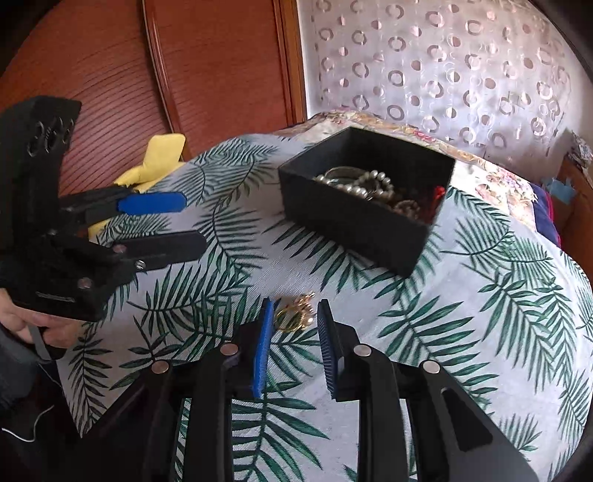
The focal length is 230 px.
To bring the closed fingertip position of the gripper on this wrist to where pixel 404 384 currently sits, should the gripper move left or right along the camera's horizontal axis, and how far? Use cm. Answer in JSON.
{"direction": "right", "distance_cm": 3.8}

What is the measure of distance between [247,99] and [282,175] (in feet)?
3.333

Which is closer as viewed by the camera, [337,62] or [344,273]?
[344,273]

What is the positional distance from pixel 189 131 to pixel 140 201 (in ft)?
2.682

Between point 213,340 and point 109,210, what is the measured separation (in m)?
0.132

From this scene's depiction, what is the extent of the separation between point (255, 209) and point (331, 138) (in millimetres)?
110

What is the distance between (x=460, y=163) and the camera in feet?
2.739

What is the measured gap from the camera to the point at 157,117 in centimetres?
64.4

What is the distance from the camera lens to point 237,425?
0.106 meters

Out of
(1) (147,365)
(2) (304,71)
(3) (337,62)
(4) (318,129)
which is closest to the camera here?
(1) (147,365)

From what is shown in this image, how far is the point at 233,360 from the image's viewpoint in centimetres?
7.1

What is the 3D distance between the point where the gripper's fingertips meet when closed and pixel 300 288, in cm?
4.0

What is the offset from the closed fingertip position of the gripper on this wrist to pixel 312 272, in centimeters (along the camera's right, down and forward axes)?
(1.2, -1.9, 4.8)

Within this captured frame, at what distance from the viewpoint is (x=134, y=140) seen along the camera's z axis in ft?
2.020

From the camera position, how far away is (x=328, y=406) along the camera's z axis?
11.1cm

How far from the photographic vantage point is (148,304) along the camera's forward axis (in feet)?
0.558

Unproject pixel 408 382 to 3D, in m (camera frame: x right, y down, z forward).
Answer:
(0.041, 0.048, 0.065)

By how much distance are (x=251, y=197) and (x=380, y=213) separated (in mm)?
160

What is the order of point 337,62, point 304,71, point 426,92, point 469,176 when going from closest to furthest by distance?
point 469,176, point 426,92, point 337,62, point 304,71

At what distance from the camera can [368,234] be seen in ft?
0.522

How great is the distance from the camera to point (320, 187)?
0.161 m

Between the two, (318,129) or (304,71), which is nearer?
(318,129)

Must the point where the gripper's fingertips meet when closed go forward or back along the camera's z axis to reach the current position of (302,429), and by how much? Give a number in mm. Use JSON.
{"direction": "back", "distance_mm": 27}

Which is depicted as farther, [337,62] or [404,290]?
[337,62]

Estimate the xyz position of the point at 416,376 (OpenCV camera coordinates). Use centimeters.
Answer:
(4.5, 4.6, 6.6)

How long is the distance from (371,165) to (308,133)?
0.847 meters

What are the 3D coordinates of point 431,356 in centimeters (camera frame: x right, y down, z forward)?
(9.0, 7.0, 11.9)
